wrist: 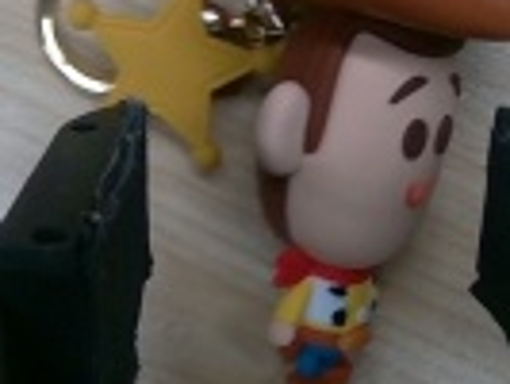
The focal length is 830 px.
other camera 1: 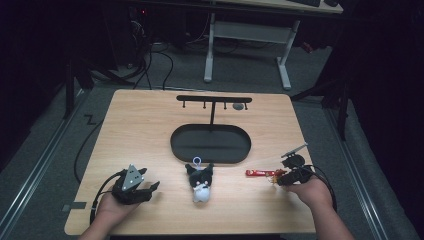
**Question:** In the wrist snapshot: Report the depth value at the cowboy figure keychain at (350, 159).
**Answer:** 102 mm

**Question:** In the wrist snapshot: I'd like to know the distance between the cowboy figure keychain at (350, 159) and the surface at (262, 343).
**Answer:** 39 mm

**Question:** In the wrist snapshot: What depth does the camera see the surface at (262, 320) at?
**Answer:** 128 mm

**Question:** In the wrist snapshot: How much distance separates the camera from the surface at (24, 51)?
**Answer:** 121 mm

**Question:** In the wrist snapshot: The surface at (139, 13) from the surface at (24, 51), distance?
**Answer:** 18 mm

